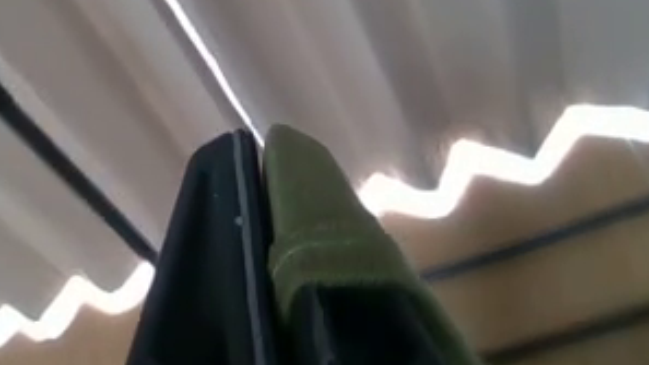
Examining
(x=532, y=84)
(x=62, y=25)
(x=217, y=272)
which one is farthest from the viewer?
(x=532, y=84)

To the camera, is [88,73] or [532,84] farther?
[532,84]

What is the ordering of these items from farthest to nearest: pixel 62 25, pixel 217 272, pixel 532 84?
pixel 532 84 → pixel 62 25 → pixel 217 272

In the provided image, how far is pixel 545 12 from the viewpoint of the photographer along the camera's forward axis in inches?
43.33

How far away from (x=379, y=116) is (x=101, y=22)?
45.8 centimetres

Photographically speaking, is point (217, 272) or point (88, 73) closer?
point (217, 272)

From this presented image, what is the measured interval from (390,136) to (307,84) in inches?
7.31

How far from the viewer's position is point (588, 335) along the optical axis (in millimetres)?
1156

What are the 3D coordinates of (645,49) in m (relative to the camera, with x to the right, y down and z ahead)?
(0.475, -0.202, 1.180)

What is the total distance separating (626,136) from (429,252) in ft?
1.247

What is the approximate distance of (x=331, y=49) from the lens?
104.8cm

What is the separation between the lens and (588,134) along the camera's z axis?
1.330 meters

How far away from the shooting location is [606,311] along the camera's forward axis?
117.0 centimetres

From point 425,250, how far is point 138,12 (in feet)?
2.171

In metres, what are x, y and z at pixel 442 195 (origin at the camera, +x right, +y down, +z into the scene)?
(0.205, 0.023, 1.351)

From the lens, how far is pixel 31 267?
133.7 centimetres

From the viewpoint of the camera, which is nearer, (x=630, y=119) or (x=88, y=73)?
(x=88, y=73)

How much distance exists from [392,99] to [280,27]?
0.224 metres

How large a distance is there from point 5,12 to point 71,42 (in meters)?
0.107

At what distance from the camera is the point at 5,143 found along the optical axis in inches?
41.47

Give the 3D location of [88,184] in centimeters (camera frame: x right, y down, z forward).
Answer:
(-26.1, 0.2, 76.2)

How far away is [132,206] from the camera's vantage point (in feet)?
3.896

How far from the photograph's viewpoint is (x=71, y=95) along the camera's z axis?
992mm
